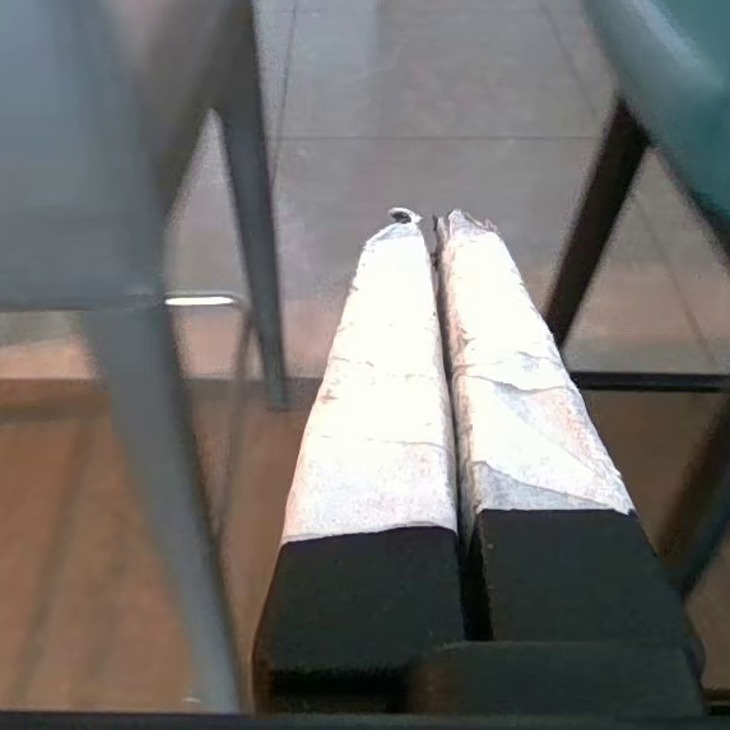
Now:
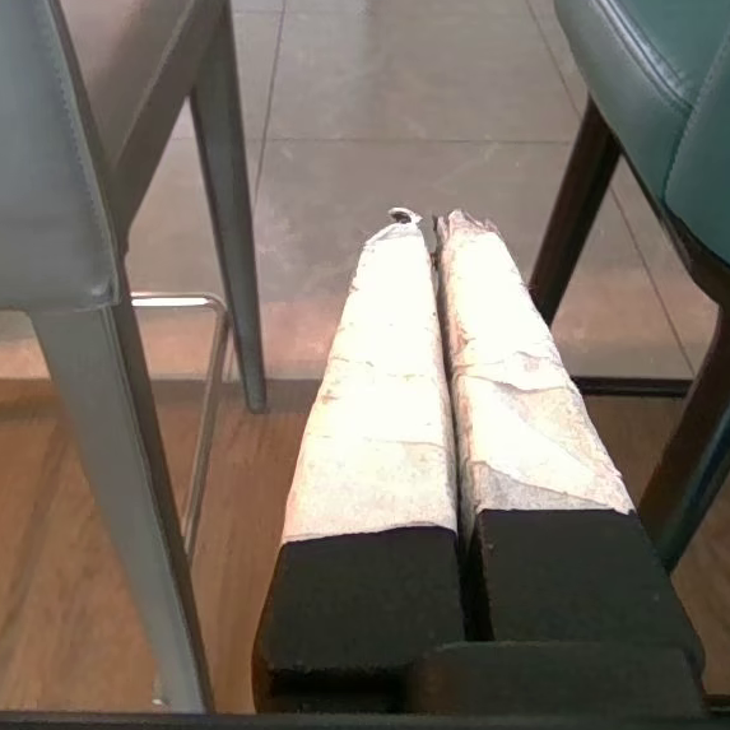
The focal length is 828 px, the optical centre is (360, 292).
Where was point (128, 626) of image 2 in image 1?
[155, 624]
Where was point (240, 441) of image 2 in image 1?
[262, 439]
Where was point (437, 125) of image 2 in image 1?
[452, 122]
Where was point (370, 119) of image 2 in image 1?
[384, 116]
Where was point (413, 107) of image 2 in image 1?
[427, 104]
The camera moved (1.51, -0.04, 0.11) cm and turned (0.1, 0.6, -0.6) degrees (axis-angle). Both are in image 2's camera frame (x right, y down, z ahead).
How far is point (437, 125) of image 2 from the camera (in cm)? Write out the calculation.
Same point in image 1: (452, 122)
Lens distortion: small
With the camera's turn undone = (452, 122) rotated by (-0.1, -0.6, 0.6) degrees = (445, 125)
Shift in x = 445 − 437 = 8 px, too small to triangulate
Depth by eye ≈ 153.0 cm
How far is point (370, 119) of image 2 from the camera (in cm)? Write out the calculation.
Same point in image 1: (384, 116)
Lens distortion: small
With the camera's turn undone = (384, 116) rotated by (-0.1, -0.6, 0.6) degrees = (377, 118)
Shift in x = 377 − 370 = 7 px, too small to triangulate
Depth by eye ≈ 155.2 cm
